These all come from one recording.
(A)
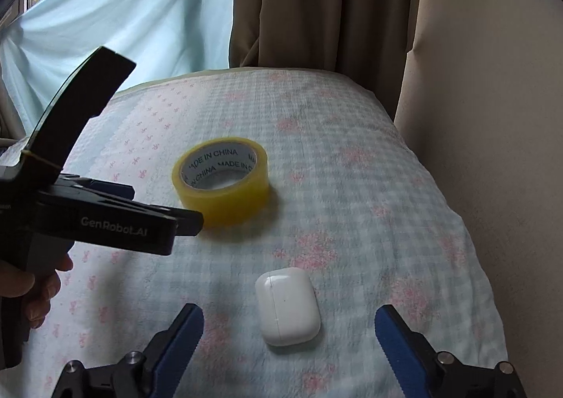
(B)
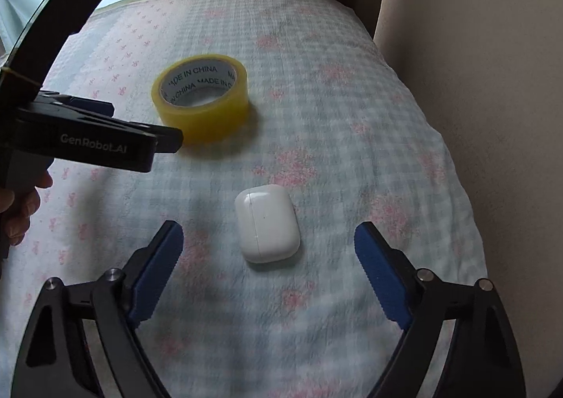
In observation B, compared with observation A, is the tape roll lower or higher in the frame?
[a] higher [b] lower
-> a
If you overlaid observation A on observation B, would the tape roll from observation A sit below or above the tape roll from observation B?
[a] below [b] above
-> a
